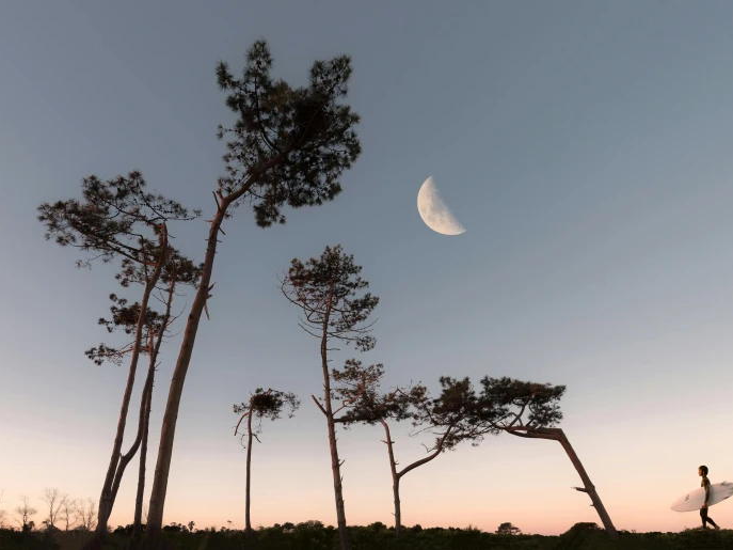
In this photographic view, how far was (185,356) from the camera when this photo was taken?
33.9 feet

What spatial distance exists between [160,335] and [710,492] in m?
18.6

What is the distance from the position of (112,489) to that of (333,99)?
13926 millimetres

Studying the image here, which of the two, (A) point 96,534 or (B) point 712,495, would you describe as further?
(A) point 96,534

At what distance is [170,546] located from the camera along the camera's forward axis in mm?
9331

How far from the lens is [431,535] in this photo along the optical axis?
20513 millimetres

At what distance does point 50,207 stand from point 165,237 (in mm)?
4272

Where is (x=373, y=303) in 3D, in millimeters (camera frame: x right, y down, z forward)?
(385, 1375, 21805)

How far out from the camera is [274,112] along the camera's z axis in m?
12.8

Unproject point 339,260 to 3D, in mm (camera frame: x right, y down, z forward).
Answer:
(-1253, -732, 21726)

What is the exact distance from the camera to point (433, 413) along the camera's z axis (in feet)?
75.4

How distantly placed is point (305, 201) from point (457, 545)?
15117mm

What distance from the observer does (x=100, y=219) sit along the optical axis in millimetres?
16633

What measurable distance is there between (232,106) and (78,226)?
833cm

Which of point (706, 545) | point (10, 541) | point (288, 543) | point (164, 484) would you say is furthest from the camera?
point (288, 543)

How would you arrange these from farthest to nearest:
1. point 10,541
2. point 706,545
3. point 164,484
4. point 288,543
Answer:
point 288,543 → point 10,541 → point 706,545 → point 164,484

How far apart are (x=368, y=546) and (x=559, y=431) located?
396 inches

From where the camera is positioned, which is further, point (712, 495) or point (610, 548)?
point (610, 548)

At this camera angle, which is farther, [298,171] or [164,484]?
[298,171]

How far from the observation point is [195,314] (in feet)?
35.6

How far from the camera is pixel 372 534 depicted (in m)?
20.4

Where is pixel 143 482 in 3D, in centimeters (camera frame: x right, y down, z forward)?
(-904, 841, 1882)

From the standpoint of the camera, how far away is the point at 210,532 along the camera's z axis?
2323 centimetres
